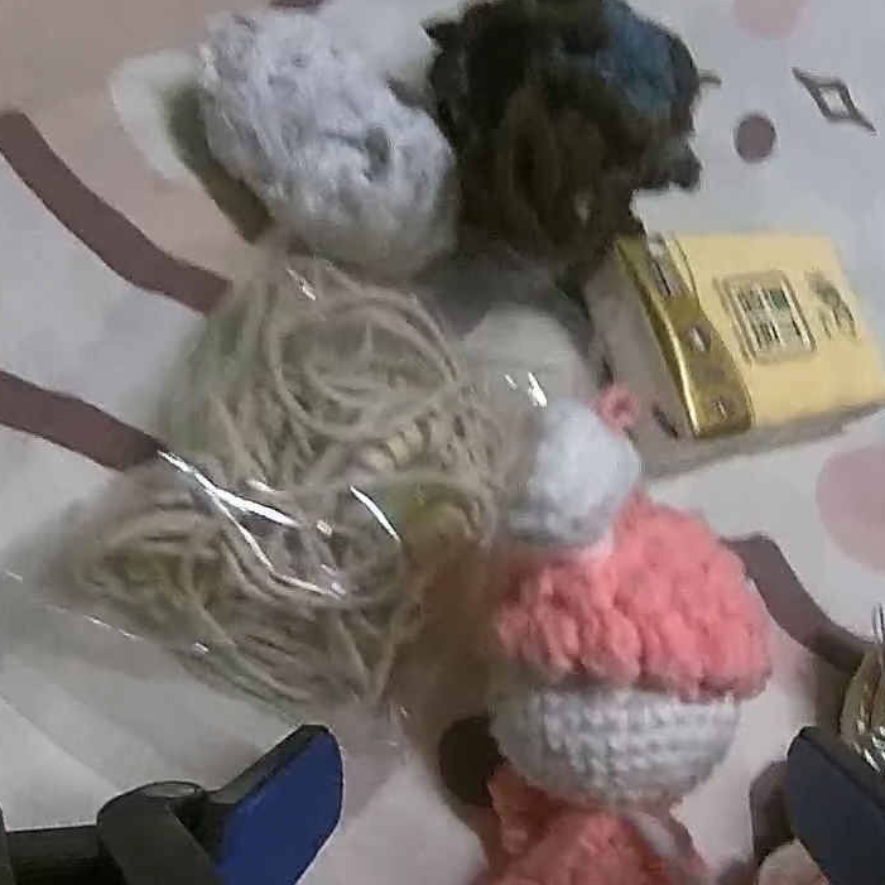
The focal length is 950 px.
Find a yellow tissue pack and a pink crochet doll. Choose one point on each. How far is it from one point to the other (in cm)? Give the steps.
Yellow tissue pack: at (746, 347), depth ≈ 22.2 cm
Pink crochet doll: at (628, 631), depth ≈ 15.0 cm
Offset in the image plane ≈ 6.9 cm
Depth offset = 22.2 − 15.0 = 7.2 cm
Straight-line distance = √(offset in the image plane² + depth offset²) = √(6.9² + 7.2²) = 10.0 cm
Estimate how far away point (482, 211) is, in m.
0.197
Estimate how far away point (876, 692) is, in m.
0.215
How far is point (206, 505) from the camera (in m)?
0.156
